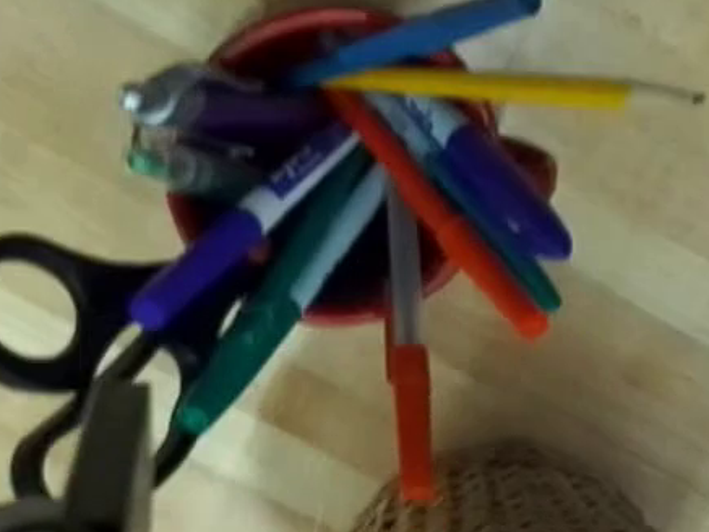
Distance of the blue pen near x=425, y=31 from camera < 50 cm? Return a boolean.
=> true
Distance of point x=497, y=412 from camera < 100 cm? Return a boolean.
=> true
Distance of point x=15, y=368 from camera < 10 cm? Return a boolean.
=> false
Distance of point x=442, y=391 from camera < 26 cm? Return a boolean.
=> false
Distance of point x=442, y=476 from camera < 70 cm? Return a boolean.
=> true
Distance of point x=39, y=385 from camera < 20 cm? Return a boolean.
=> false
